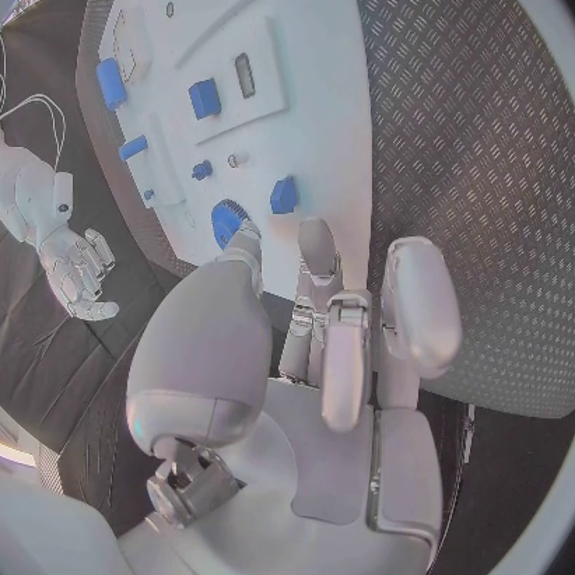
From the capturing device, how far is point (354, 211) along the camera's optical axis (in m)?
0.130

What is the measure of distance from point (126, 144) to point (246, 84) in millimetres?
187

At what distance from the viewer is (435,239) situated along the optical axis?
0.111 m

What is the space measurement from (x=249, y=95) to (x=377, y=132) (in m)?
0.087

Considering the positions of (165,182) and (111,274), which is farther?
(111,274)

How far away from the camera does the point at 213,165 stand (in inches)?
6.62

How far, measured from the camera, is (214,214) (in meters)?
0.193

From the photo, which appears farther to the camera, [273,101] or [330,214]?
[330,214]

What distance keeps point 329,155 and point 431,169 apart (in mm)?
67

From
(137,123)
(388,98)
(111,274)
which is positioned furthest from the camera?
(111,274)

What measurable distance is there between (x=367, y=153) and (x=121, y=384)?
131.6 cm

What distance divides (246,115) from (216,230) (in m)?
0.111

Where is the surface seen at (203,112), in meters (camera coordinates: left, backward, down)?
(0.061, -0.107, -0.103)

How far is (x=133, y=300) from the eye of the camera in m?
0.981

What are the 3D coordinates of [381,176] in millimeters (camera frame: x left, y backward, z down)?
(-63, -110, -58)

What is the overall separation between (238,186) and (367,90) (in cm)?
13.1

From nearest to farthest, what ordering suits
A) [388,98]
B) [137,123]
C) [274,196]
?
[388,98] → [274,196] → [137,123]

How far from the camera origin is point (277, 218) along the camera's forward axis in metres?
0.170

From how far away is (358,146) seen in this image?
0.101m

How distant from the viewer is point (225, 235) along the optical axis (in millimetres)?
191

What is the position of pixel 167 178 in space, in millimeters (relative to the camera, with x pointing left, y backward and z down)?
(159, -202, -115)

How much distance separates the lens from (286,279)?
212mm
